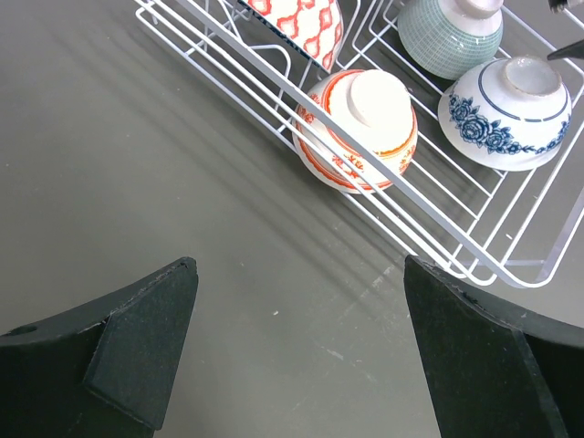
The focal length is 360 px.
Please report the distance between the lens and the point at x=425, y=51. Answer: 36.1 cm
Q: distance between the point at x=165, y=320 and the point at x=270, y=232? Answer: 20.1 cm
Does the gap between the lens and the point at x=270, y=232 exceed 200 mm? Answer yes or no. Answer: yes
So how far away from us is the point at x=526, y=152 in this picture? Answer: 31.1 cm
